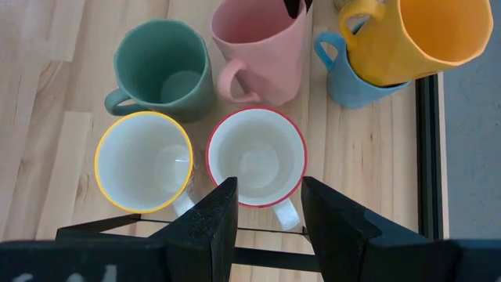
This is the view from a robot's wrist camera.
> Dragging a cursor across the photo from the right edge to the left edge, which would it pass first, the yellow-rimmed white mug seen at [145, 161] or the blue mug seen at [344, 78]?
the blue mug
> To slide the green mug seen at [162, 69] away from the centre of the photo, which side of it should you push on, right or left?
right
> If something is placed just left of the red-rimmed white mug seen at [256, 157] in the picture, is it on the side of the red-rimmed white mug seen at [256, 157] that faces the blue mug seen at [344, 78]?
no
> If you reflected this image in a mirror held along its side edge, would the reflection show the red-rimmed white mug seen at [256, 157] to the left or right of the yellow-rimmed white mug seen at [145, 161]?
left
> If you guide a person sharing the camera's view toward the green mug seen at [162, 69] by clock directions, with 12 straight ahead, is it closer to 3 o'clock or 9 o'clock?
9 o'clock
